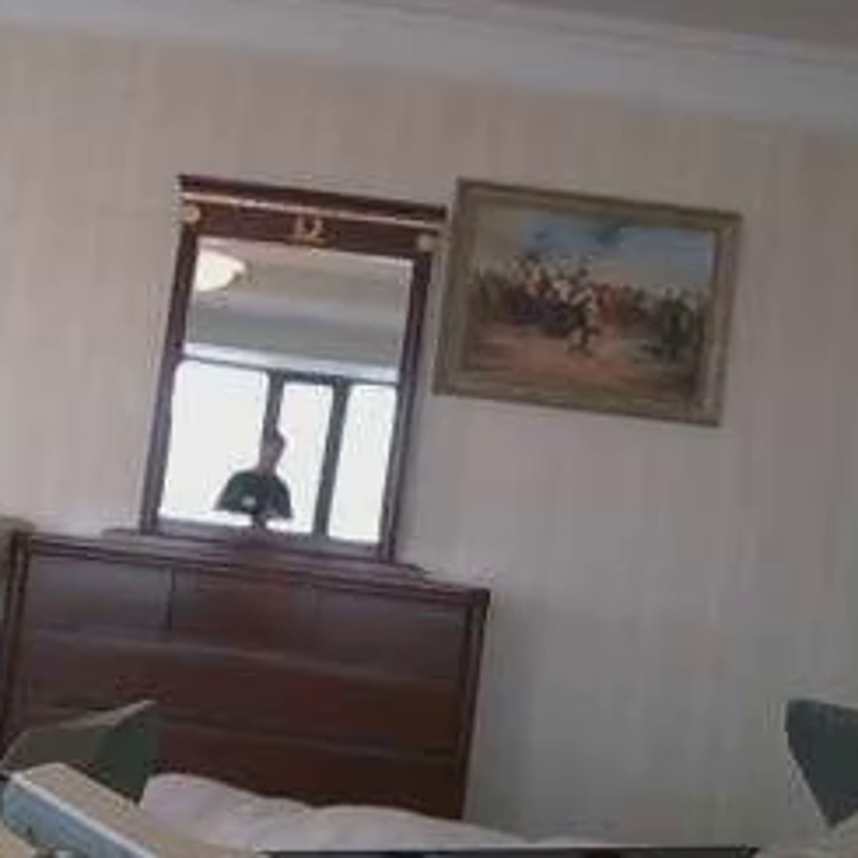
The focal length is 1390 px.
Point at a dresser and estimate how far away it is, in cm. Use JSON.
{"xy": [313, 677], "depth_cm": 324.8}
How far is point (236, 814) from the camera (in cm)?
168.4
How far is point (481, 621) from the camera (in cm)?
328.1
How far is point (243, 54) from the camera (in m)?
3.85
